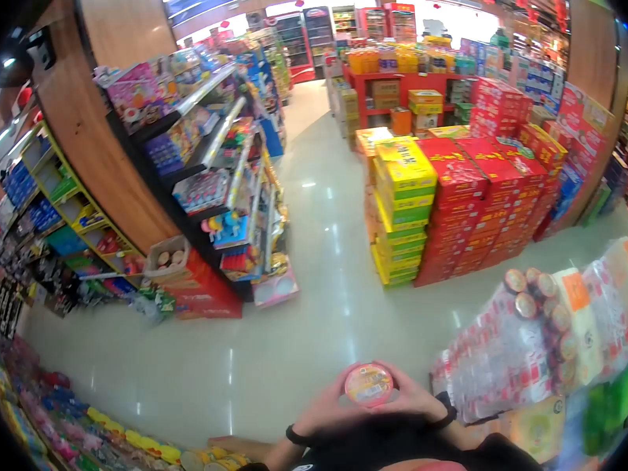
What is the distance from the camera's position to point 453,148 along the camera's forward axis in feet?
3.623

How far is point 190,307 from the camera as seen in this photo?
5.181ft

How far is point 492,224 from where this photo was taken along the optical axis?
1.163 metres

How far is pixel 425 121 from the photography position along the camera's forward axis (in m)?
2.323

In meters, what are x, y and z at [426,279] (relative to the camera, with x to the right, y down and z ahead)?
(0.777, 0.306, 1.529)

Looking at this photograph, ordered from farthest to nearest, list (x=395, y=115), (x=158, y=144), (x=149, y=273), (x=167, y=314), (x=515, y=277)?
(x=395, y=115) → (x=167, y=314) → (x=149, y=273) → (x=158, y=144) → (x=515, y=277)

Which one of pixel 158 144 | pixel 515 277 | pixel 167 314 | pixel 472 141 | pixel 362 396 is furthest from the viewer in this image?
pixel 167 314

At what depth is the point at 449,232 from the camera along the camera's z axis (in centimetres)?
116.3

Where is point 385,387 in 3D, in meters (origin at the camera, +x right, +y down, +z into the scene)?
(0.137, 0.299, 0.387)

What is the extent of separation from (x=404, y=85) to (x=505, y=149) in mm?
1765

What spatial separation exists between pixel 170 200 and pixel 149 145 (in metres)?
0.329

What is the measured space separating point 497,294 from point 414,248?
2.334 feet

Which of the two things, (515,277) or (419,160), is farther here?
(419,160)

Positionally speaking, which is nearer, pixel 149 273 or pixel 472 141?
pixel 149 273

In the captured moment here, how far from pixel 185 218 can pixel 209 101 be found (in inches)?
28.99

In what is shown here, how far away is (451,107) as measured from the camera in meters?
2.228

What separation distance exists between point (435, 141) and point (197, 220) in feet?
4.667

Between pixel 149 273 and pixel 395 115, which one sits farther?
pixel 395 115

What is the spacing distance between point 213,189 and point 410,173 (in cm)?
90.2

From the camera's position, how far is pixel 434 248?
1.255m

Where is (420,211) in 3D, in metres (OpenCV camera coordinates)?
(0.514, -0.116, 1.085)

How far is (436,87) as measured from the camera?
2.114 m

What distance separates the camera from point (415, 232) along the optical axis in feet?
3.943
